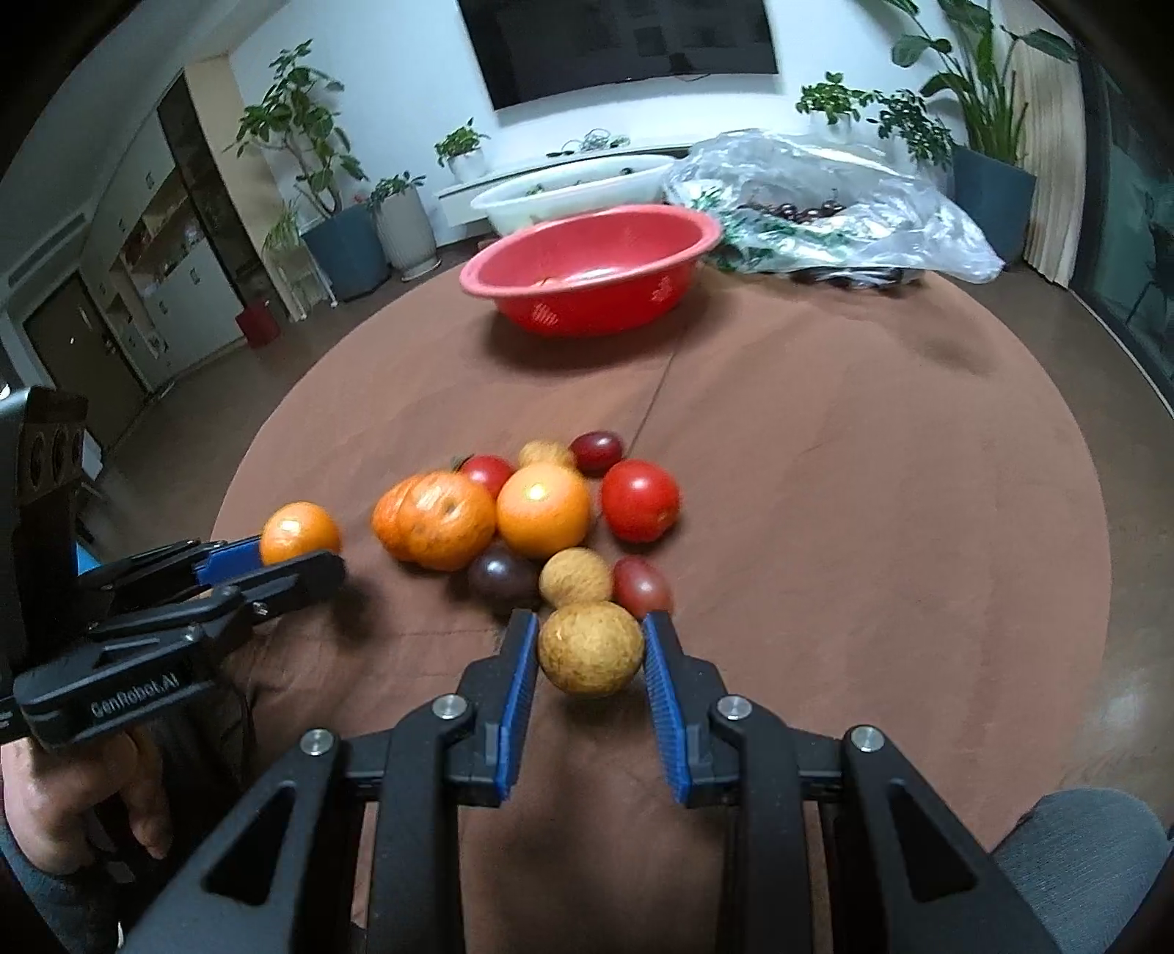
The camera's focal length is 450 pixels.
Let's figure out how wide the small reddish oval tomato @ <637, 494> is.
3.1 cm
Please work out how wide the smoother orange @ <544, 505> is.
3.6 cm
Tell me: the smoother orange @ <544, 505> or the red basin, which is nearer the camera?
the smoother orange
